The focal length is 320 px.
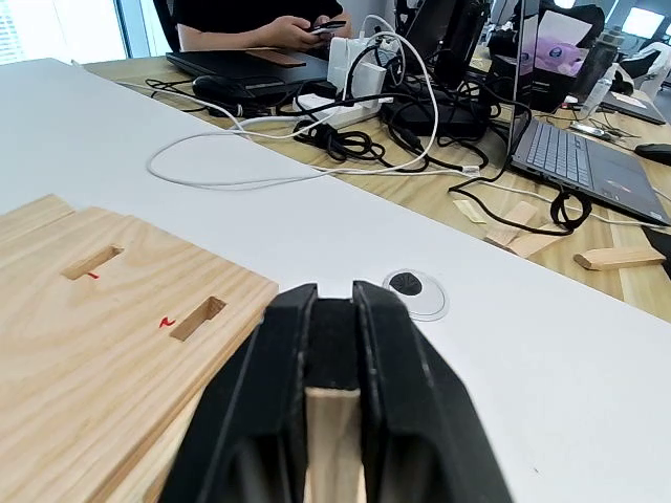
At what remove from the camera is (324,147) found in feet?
1.556

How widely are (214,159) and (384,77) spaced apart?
0.348 metres

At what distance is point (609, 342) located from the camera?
0.866ft

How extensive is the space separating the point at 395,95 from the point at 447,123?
0.373ft

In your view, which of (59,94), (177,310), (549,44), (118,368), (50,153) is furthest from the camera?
(549,44)

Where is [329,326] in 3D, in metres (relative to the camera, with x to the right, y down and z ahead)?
(-0.001, 0.014, 0.078)

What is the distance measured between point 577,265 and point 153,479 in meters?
0.421

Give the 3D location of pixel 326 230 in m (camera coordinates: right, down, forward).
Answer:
(-0.008, -0.040, 0.314)

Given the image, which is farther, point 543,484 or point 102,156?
point 102,156

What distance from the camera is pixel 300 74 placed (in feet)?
2.133

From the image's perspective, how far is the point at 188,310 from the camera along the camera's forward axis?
0.639ft

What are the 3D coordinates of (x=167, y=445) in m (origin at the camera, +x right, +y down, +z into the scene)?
(-0.078, 0.081, 0.148)

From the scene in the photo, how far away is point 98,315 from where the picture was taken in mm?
183

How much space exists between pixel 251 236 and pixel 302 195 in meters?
0.092

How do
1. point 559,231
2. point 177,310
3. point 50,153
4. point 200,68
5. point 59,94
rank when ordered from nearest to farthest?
point 177,310
point 50,153
point 559,231
point 59,94
point 200,68

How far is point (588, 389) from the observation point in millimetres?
227

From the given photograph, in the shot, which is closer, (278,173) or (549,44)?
(278,173)

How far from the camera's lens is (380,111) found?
1.990ft

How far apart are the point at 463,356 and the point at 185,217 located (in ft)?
0.873

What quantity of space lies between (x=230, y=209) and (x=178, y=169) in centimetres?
9.3

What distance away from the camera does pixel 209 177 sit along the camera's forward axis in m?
0.349

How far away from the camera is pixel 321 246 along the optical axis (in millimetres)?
296

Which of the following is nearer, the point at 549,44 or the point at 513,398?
the point at 513,398
